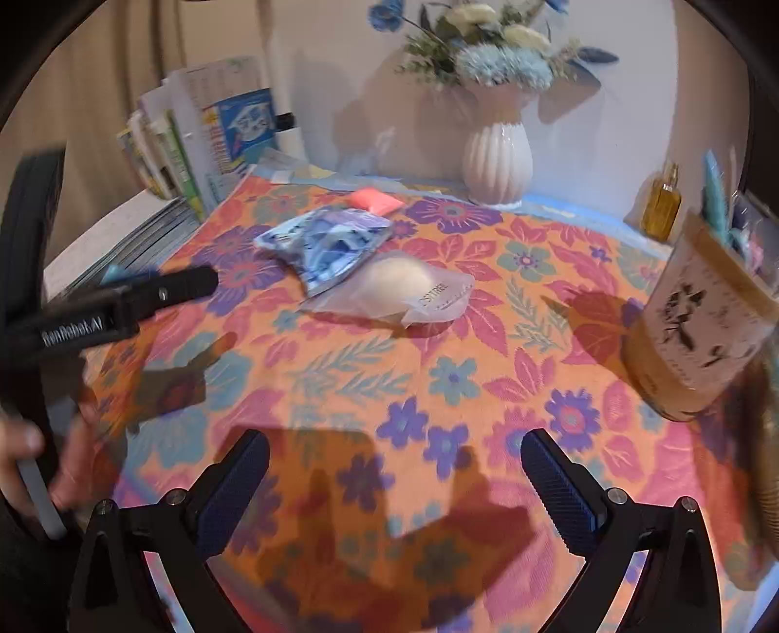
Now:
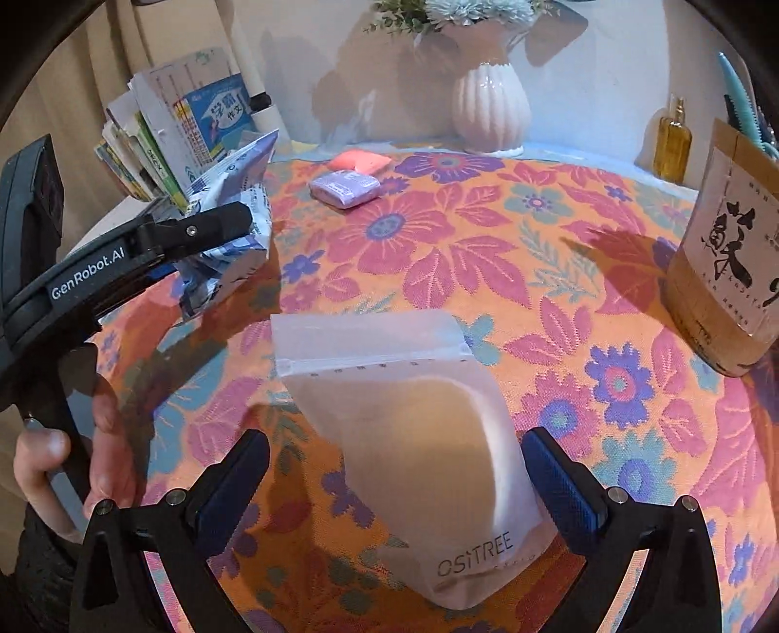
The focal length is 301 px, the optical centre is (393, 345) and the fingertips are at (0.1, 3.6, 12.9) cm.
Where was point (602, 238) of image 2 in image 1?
[578, 298]
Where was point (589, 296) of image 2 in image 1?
[557, 348]
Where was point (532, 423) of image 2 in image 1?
[500, 444]
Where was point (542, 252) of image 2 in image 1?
[523, 308]
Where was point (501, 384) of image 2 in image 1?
[478, 413]
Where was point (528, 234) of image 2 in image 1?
[513, 290]
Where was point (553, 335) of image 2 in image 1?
[522, 379]
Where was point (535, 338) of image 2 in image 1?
[508, 380]
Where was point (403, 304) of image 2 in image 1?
[404, 343]
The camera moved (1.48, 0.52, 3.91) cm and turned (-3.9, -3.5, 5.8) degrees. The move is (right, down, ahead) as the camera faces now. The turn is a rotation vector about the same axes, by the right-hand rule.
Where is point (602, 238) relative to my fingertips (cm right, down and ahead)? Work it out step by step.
Match in image 1: (578, 298)
Lens distortion: too large to triangulate
Depth by eye ≈ 16.8 cm
Right of the camera ≈ 15.1 cm
Down from the camera ≈ -7.7 cm
From the fingertips = (right, down, depth) − fingertips = (15.1, -7.7, 16.8) − (0.1, 3.6, 12.9) = (15.0, -11.3, 3.9) cm
Between the fingers? no
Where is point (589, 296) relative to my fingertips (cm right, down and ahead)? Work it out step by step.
Match in image 1: (557, 348)
Lens distortion: too large to triangulate
Depth by eye ≈ 14.2 cm
Right of the camera ≈ 11.1 cm
Down from the camera ≈ -2.7 cm
From the fingertips = (right, down, depth) − fingertips = (11.1, -2.7, 14.2) − (0.1, 3.6, 12.9) = (11.0, -6.3, 1.3) cm
Between the fingers? no
